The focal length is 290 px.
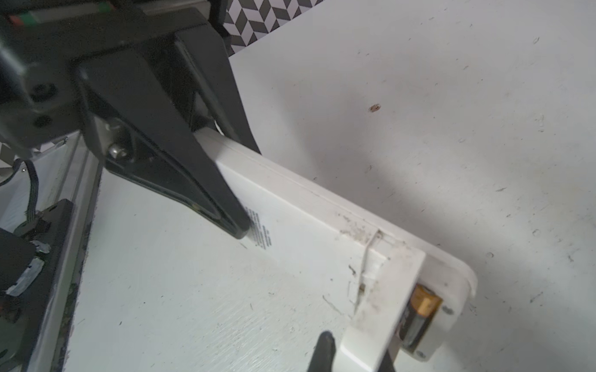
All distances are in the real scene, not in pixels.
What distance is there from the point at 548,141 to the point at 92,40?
0.259 metres

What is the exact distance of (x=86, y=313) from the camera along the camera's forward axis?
0.281 m

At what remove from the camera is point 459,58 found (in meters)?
0.278

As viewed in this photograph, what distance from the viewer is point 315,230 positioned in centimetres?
10.0

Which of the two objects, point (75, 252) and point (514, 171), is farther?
point (75, 252)

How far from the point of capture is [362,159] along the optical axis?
0.248 meters

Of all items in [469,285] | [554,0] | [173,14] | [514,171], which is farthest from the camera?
[554,0]

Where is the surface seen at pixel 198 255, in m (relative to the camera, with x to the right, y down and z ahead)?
(-0.082, 0.057, 0.264)

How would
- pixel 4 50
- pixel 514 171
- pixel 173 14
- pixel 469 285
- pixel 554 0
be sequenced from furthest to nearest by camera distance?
1. pixel 554 0
2. pixel 514 171
3. pixel 173 14
4. pixel 4 50
5. pixel 469 285

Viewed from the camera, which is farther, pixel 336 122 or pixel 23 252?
pixel 23 252

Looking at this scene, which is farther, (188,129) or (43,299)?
(43,299)

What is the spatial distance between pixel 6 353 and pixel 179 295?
16.2cm

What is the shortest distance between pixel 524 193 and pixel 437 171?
5.8 centimetres

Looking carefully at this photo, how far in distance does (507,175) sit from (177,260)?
273 mm

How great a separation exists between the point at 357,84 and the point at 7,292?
40.3cm

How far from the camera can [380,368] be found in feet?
0.216

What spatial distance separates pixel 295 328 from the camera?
0.185 meters

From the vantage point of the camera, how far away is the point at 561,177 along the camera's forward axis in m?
0.163

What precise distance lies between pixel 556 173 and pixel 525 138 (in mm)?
35

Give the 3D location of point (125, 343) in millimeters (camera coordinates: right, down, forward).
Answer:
(-129, 112, 241)

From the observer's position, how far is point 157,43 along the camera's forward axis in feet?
0.413

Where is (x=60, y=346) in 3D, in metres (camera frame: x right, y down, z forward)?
(-0.194, 0.125, 0.271)

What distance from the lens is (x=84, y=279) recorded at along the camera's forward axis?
314 mm
